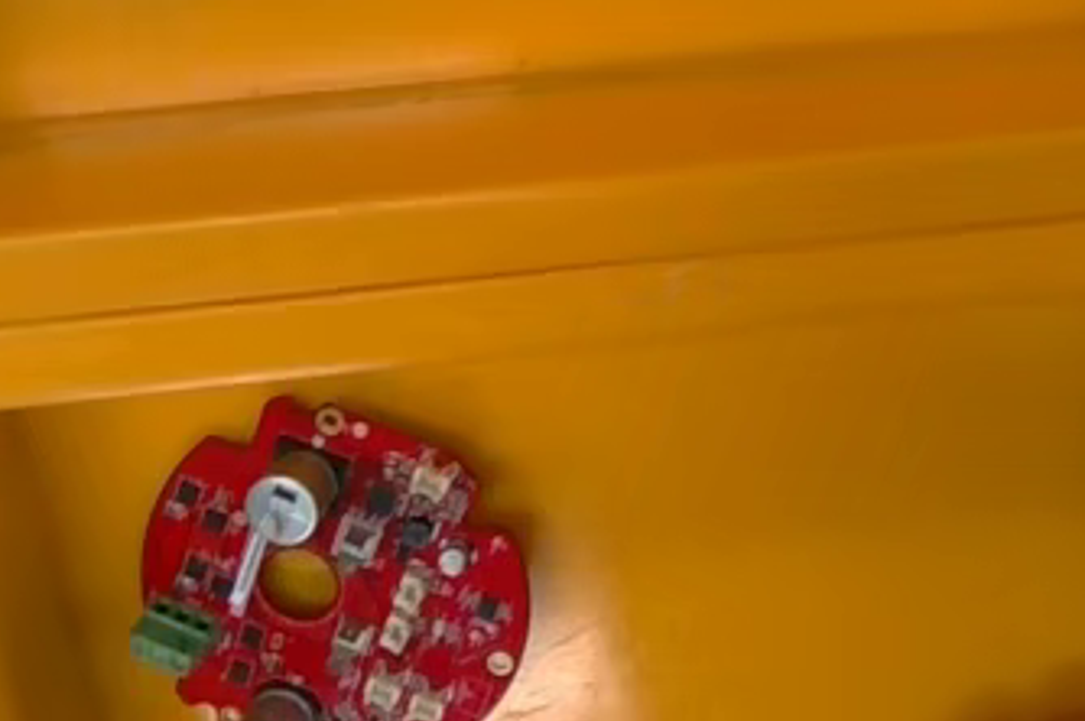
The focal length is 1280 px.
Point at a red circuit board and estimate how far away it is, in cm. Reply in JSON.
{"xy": [394, 641], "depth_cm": 29.3}
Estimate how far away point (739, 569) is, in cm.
31.1
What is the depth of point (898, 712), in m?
0.33
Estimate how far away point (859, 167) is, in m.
0.21
